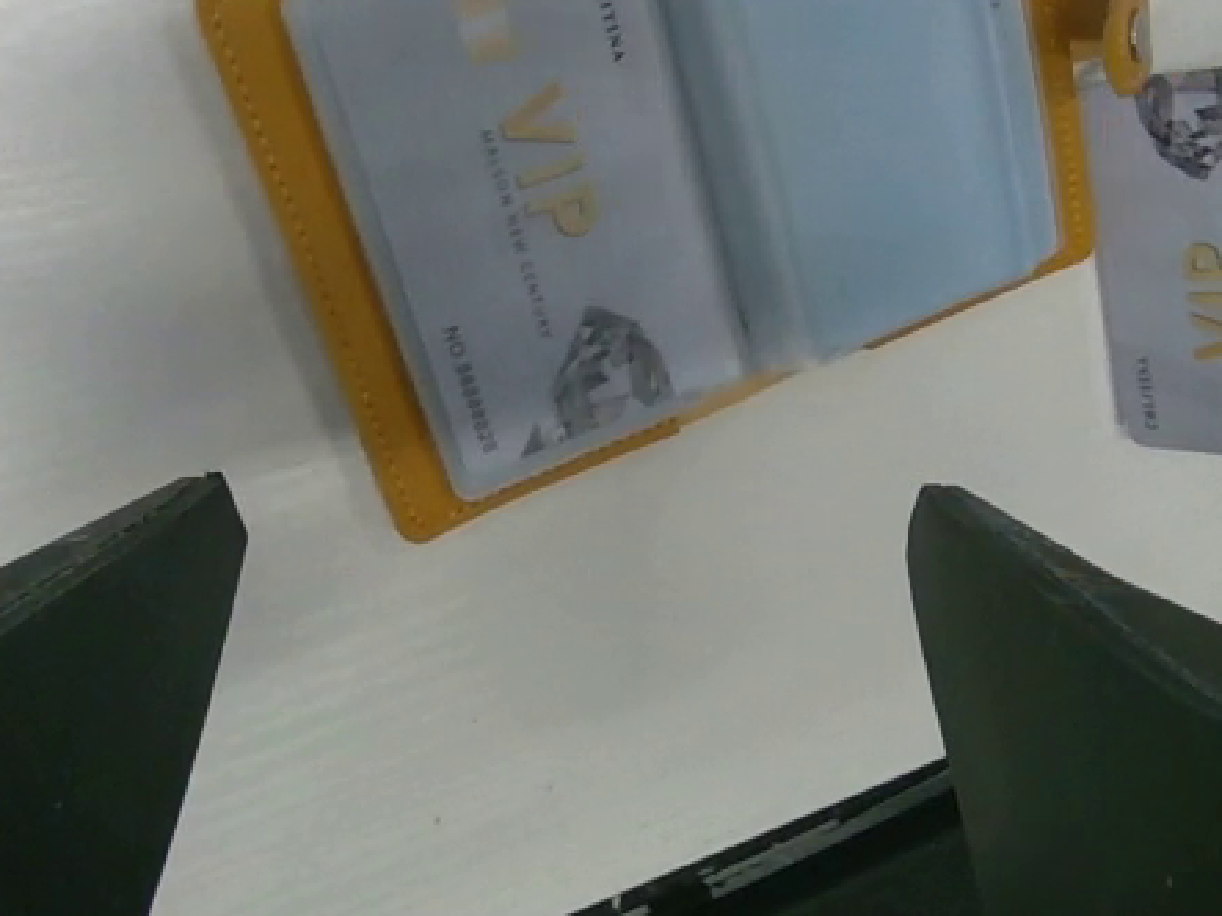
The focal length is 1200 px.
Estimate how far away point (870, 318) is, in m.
0.238
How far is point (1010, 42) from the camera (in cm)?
23.2
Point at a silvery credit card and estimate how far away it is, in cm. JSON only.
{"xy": [481, 53], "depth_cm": 20.0}
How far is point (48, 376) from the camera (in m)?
0.197
